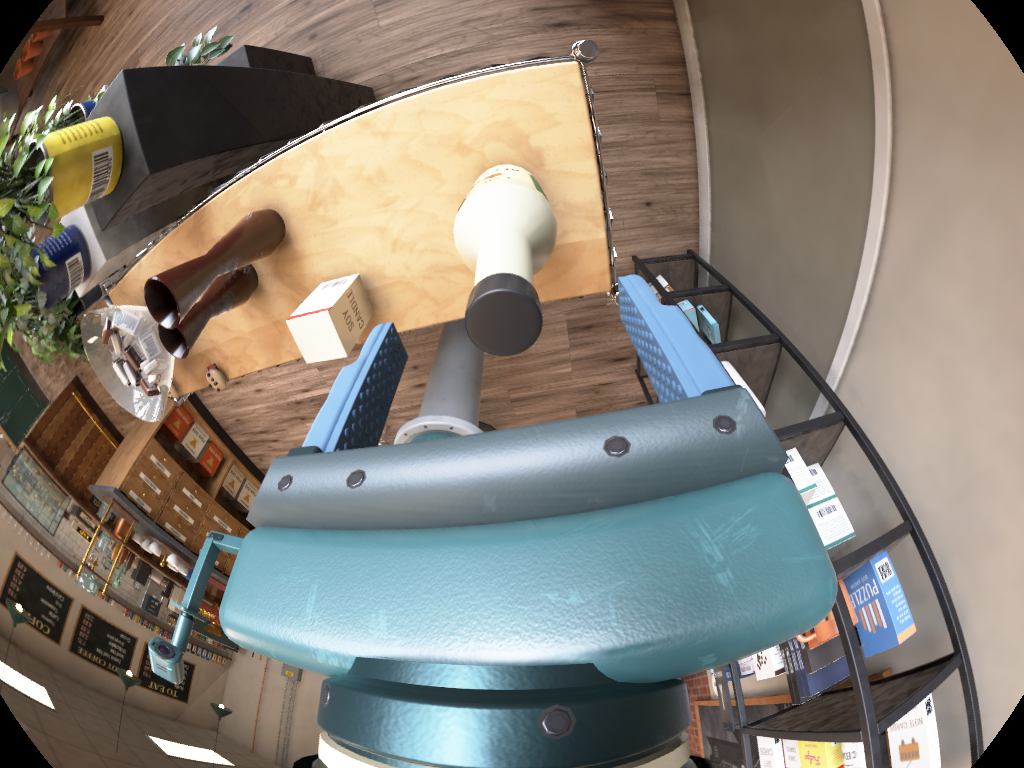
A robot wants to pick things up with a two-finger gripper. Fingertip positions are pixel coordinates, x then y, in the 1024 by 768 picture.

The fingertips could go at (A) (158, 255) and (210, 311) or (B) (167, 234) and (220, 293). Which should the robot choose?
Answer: A

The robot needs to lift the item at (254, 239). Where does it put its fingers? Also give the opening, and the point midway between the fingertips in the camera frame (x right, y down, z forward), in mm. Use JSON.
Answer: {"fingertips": [[165, 254], [200, 318]], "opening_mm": 75, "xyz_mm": [-307, -90, 228]}

